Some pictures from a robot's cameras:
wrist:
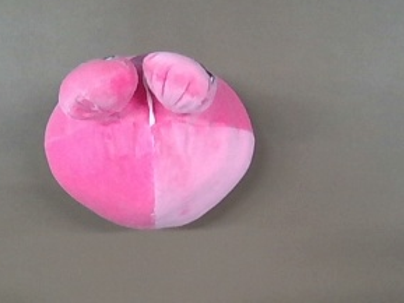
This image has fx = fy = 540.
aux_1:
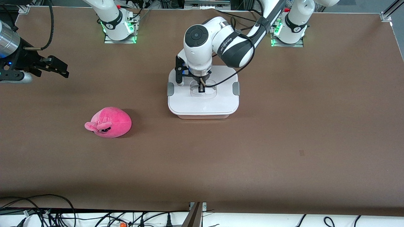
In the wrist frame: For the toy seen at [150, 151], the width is 0.185 m.
